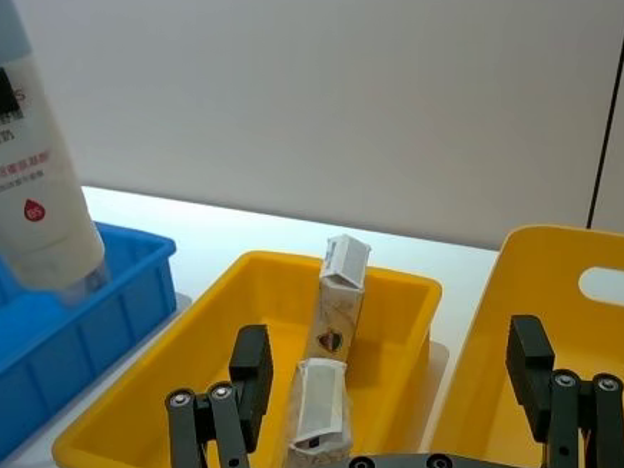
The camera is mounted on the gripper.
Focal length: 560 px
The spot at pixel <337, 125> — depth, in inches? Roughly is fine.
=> 25 inches
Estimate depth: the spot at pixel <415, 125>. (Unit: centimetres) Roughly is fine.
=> 60 centimetres
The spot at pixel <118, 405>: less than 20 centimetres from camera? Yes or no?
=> No
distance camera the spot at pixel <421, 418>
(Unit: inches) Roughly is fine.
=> 16 inches
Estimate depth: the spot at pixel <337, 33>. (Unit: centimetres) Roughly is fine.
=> 59 centimetres
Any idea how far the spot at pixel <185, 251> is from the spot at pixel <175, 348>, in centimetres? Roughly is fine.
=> 26 centimetres
